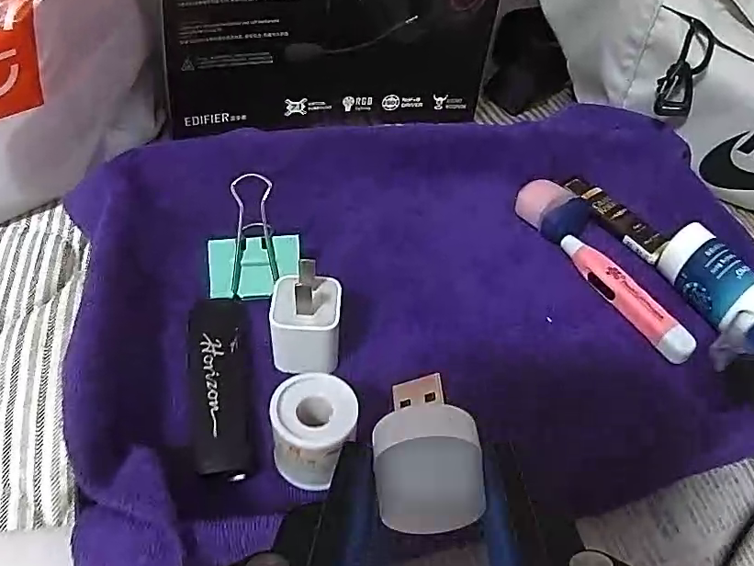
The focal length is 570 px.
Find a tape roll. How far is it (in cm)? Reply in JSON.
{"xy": [311, 427], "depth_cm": 18.4}
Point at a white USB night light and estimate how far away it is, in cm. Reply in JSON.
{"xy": [426, 473], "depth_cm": 11.3}
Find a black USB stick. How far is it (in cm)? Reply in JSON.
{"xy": [219, 390], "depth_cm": 19.7}
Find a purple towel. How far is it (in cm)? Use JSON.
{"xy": [435, 248], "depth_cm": 28.2}
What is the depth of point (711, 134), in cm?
32.9
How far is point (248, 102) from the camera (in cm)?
32.1
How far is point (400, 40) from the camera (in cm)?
32.3
